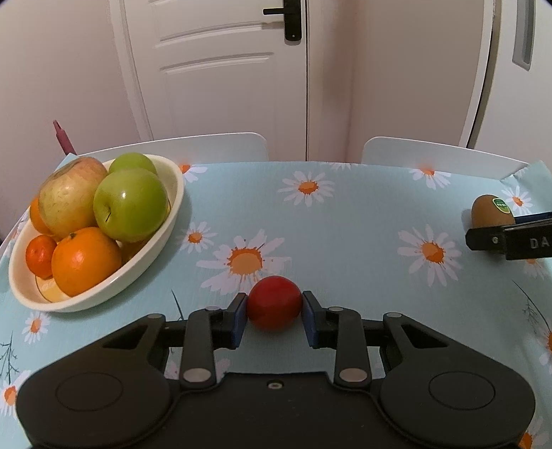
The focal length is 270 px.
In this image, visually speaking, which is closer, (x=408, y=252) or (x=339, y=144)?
(x=408, y=252)

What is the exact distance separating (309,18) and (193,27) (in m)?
0.458

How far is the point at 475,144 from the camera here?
0.316 metres

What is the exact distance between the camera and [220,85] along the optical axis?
1.005 metres

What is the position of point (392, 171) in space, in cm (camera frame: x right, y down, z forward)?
(12.9, -6.0, 27.1)

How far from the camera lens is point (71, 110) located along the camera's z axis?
66.6cm

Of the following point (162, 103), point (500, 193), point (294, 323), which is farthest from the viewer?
point (162, 103)

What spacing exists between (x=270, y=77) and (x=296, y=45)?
180 millimetres

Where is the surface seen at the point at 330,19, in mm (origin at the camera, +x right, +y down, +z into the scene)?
(208, -797, 780)

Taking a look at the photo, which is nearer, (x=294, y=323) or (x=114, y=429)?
(x=114, y=429)

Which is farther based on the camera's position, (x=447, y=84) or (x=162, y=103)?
(x=162, y=103)

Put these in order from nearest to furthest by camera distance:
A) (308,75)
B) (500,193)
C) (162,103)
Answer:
1. (500,193)
2. (308,75)
3. (162,103)

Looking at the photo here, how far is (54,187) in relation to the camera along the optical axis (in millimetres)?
146

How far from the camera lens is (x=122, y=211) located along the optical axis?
0.479 feet

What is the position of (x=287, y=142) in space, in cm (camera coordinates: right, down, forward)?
(5.2, -38.0, 118.8)

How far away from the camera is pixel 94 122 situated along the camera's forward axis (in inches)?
32.01

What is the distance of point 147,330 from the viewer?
79 mm

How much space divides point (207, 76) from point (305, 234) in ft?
3.431

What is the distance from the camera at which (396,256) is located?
0.623 ft

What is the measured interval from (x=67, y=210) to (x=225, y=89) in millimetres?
1039

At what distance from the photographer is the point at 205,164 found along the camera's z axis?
291 millimetres

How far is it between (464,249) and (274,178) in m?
0.196

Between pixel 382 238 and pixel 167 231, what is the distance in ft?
0.545
